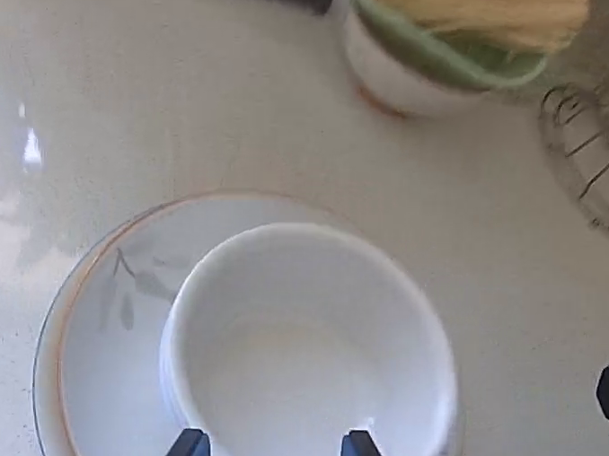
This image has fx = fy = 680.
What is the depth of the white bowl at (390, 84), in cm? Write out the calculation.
Physical size ≈ 8.8 cm
Edges: (343, 43), (458, 115)
Size in pixels = √((458 - 343)² + (115 - 43)²) = 136 px
Depth = focal length × physical size / size in pixels = 680 × 8.8 / 136 = 44.0 cm
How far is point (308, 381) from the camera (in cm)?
30.1
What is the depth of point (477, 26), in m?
0.378
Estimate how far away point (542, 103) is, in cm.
52.4
